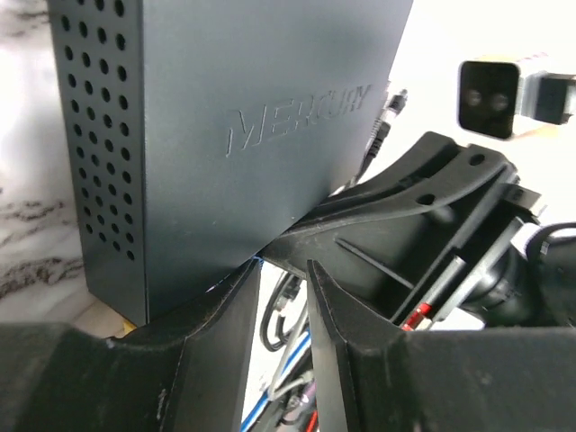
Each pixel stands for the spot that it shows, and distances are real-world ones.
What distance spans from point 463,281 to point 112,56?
176 millimetres

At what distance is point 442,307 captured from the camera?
0.18m

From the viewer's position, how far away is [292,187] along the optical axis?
0.443 ft

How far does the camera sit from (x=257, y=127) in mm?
93

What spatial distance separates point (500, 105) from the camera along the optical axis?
0.19 meters

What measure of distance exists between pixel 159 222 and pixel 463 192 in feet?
0.46

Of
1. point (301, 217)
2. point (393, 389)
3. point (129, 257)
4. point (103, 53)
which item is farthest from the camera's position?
point (301, 217)

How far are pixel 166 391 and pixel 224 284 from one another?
0.05 m

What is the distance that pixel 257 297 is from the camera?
13.8 centimetres

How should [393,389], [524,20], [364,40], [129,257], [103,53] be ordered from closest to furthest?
[393,389], [103,53], [129,257], [364,40], [524,20]

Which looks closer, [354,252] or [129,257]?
[129,257]

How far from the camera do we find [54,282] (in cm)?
8.9

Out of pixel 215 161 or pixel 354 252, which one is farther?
pixel 354 252

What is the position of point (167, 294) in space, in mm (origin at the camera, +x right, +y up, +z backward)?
(-32, -20, -92)

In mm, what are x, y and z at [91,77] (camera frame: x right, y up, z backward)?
(-37, 26, -64)

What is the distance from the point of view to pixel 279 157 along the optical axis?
0.370 feet

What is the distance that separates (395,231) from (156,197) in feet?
0.42

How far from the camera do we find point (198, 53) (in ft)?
0.21

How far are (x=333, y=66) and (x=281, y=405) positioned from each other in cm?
45.6

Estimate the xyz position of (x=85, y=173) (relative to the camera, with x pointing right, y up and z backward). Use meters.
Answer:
(-0.047, 0.011, -0.080)

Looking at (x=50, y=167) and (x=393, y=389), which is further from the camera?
(x=50, y=167)

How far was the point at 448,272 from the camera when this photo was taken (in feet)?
0.57

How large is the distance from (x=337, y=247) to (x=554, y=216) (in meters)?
0.59
